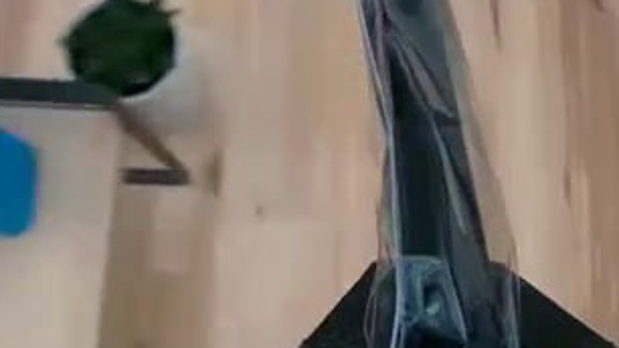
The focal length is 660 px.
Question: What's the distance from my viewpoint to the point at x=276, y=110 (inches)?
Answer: 19.0in.

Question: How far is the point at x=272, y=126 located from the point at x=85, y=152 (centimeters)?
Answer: 17.5cm.

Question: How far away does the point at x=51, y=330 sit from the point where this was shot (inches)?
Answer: 12.2in.

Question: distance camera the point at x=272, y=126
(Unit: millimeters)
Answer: 480mm.

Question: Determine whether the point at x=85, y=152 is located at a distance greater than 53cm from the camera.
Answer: No.

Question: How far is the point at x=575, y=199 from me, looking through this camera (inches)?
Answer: 18.2in.

